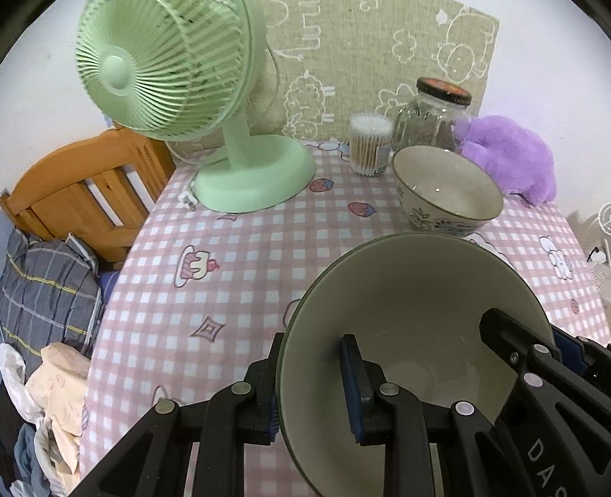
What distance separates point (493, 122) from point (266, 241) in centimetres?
39.0

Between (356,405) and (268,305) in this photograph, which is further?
(268,305)

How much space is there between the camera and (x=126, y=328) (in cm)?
21.1

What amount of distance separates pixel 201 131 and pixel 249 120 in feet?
0.650

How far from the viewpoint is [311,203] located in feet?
0.987

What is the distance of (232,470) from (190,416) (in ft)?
0.104

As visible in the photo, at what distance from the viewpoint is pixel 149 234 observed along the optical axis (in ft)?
0.957

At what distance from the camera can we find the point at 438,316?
0.410 ft

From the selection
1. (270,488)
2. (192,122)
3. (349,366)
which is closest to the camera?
(349,366)

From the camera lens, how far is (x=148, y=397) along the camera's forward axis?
6.63 inches

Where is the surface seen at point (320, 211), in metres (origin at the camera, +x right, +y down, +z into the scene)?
(0.017, -0.044, 0.292)

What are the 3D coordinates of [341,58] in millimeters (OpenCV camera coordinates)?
(48, -277, 288)

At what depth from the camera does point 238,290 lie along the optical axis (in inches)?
9.22

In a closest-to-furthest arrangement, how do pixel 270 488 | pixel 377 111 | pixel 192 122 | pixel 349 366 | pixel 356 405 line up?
pixel 356 405
pixel 349 366
pixel 270 488
pixel 192 122
pixel 377 111

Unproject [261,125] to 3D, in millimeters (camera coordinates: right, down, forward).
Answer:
(-74, -208, 387)

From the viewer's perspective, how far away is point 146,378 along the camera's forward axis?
0.590ft

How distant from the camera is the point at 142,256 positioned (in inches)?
10.59

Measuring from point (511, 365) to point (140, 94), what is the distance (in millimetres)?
300

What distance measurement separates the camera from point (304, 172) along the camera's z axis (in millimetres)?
325

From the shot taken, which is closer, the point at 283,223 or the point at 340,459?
the point at 340,459

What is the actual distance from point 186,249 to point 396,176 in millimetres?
237

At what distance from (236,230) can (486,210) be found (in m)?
0.275

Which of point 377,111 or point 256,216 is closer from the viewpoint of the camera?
point 256,216
